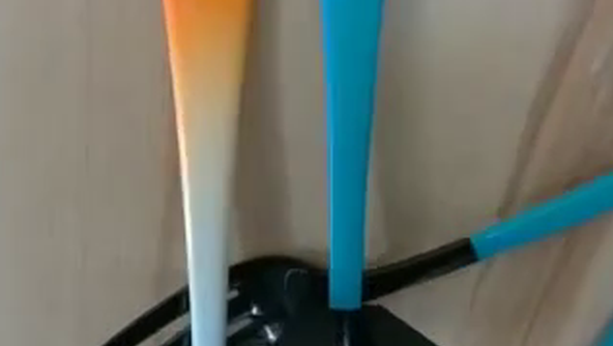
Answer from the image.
what's the real distance the coral-handled fork near (202, 99) to the teal-handled utensil near (341, 51)
(in cm) Digits only.
Answer:
2.1
Distance of the coral-handled fork near (202, 99) from the lens (cm)? Digits only.
Answer:
9.3
Depth reading at the teal-handled utensil near (341, 51) (cm)? Digits only.
Answer:
9.2
